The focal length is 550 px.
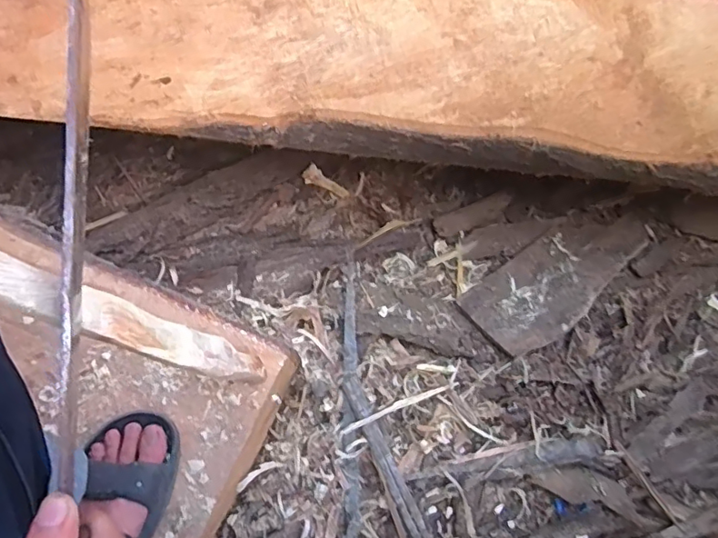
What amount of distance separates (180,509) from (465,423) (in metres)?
0.419

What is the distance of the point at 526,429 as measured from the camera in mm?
817

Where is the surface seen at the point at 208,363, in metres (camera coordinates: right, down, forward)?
(-0.130, 0.082, 0.476)

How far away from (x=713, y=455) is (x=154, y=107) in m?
0.906

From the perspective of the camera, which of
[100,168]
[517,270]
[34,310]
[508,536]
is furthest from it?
[100,168]

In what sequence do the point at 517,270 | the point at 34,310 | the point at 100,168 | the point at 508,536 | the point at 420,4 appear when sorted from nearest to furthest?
1. the point at 34,310
2. the point at 420,4
3. the point at 508,536
4. the point at 517,270
5. the point at 100,168

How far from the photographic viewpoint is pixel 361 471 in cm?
82.1

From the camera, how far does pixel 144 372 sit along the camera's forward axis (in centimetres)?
66.0

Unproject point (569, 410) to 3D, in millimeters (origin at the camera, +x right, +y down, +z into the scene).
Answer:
(314, 211, 820)

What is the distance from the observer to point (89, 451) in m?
0.609

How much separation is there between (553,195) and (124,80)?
738mm

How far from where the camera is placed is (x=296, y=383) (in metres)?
0.867

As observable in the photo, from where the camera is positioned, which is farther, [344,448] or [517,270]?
[517,270]

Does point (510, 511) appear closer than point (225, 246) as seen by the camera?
Yes

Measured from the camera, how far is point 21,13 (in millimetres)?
653

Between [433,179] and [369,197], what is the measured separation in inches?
5.32

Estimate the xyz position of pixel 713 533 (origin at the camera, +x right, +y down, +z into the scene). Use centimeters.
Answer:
(47.6, 35.5, 73.6)

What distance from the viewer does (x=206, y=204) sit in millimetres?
935

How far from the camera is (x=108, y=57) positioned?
0.692 meters

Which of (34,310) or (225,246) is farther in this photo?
(225,246)

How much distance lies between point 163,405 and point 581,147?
636mm

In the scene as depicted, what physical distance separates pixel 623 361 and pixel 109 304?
0.768 meters

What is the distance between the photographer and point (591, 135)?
0.746 metres
